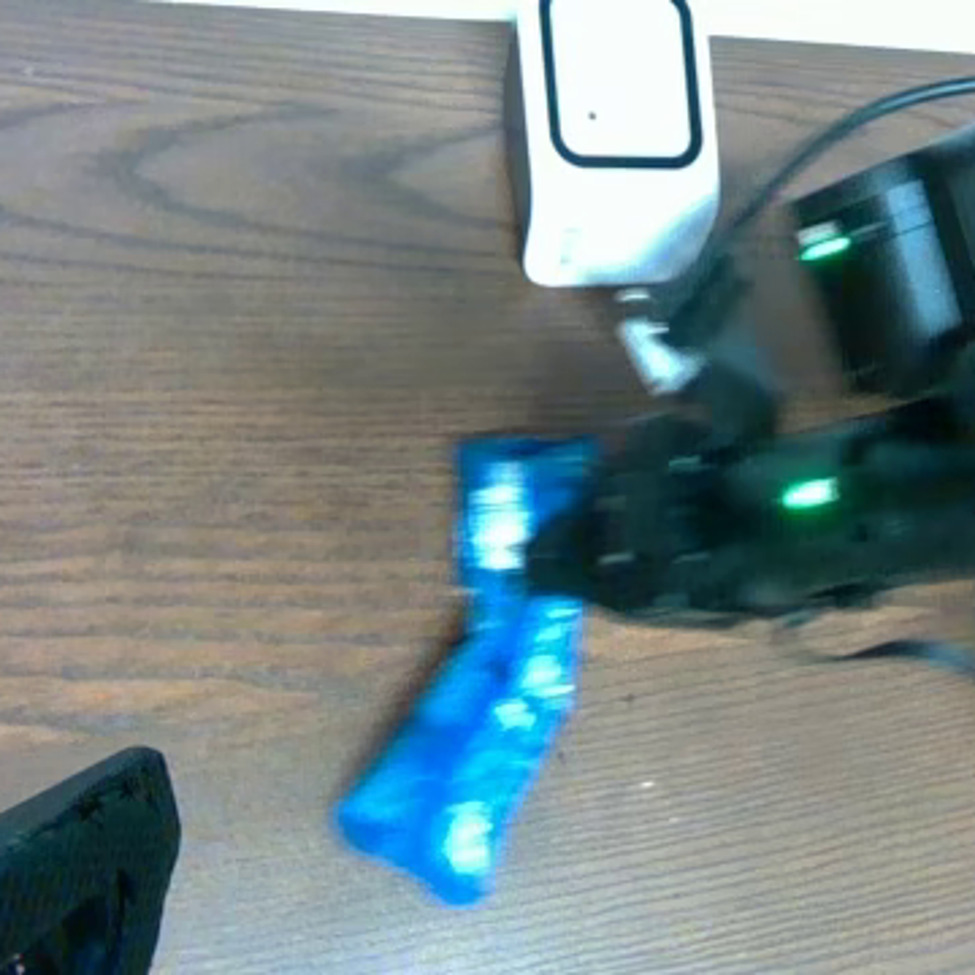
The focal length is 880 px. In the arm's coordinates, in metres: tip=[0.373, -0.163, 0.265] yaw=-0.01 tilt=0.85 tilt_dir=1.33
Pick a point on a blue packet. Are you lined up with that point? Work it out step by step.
Blue packet: at (429, 808)
Spot straight below the gripper: (411, 817)
Error right in the picture ≈ 0.006 m
Error up in the picture ≈ 0.003 m
Picture right, in the arm's axes = (cos(yaw), sin(yaw)) = (cos(-0.01), sin(-0.01)) = (1.000, -0.010)
Picture up, in the arm's axes = (-sin(yaw), cos(yaw)) = (0.010, 1.000)
Move = error right × picture right + error up × picture up = 0.006 × (1.000, -0.010) + 0.003 × (0.010, 1.000) = (0.006, 0.003) m
New position = tip + move = (0.373, -0.163) + (0.006, 0.003) = (0.379, -0.160) m
Length of the move = √(0.006² + 0.003²) = 0.007 m
Lined up (within 0.02 m)? 0.007 < 0.02, so yes
